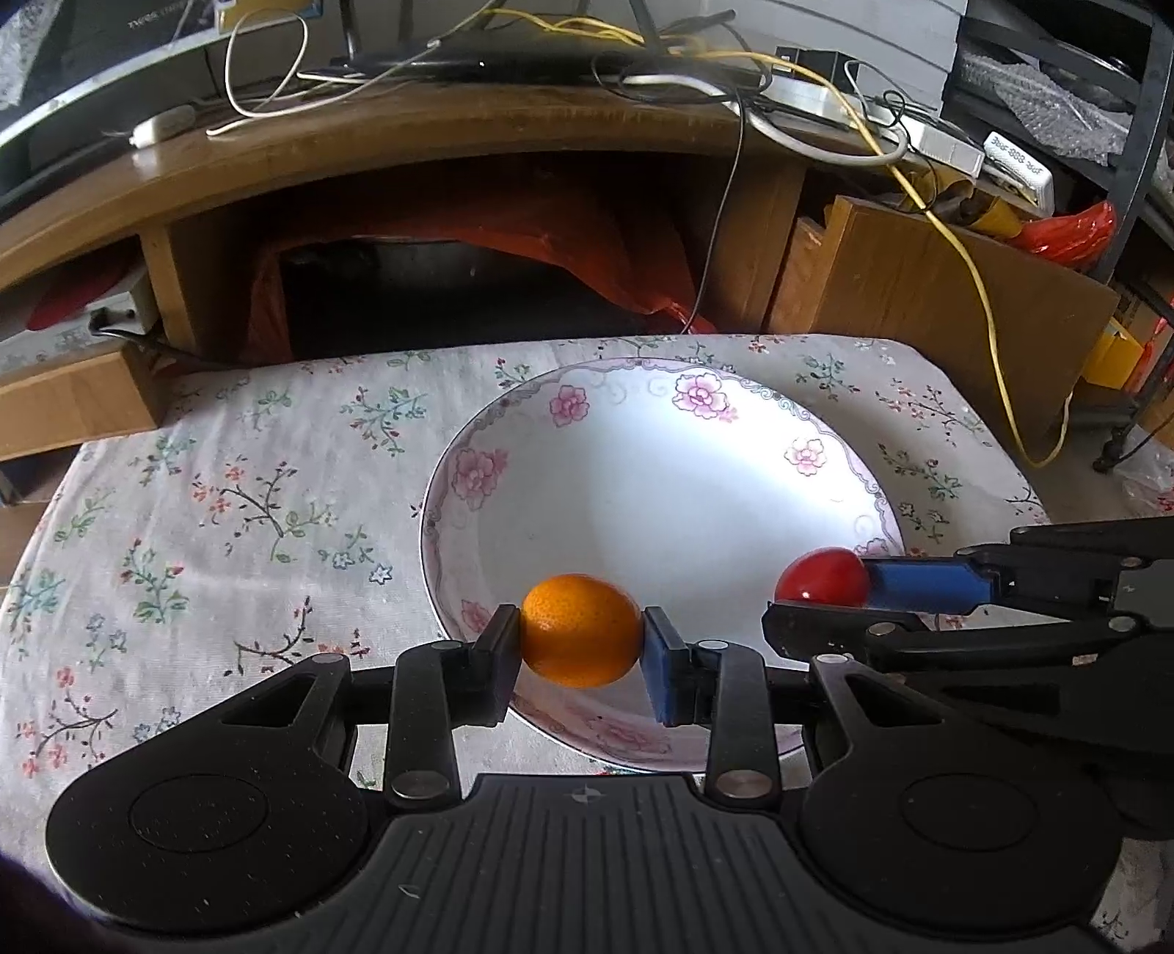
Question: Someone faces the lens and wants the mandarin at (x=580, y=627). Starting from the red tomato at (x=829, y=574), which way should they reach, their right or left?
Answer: right

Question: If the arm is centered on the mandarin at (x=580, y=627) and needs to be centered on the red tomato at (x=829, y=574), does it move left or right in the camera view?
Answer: right

